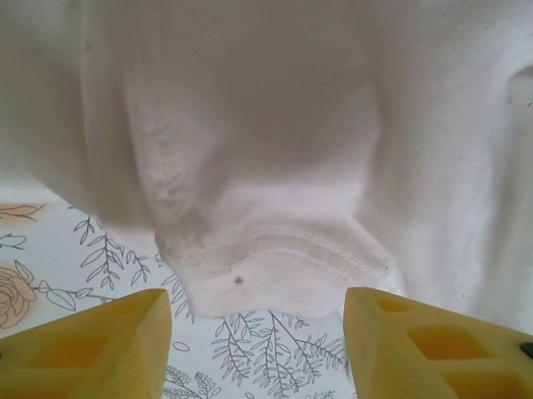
Q: What's the along-axis gap between the gripper tips and the leaf-printed table cover at x=9, y=269?
A: 3.3 cm.
Q: Could you tell me how far to the left or right the leaf-printed table cover at x=9, y=269 is from the fingers?
A: Left: 8.3 cm.
